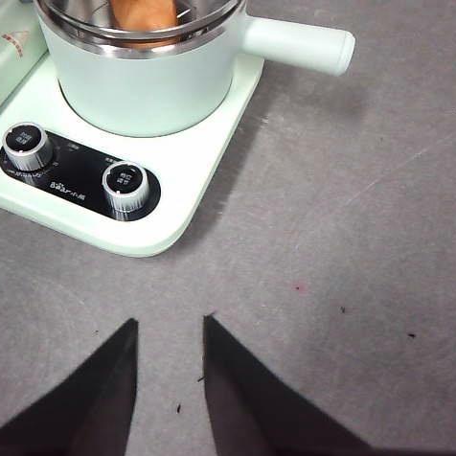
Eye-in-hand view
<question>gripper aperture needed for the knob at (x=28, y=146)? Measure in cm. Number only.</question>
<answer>3.2</answer>
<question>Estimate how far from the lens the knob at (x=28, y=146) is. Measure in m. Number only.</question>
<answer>0.324</answer>
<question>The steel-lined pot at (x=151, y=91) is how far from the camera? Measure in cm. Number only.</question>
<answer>31.1</answer>
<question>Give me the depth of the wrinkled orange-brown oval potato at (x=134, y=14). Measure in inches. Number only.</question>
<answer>12.3</answer>
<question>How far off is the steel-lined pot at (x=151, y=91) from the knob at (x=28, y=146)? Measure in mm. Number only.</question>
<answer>101</answer>
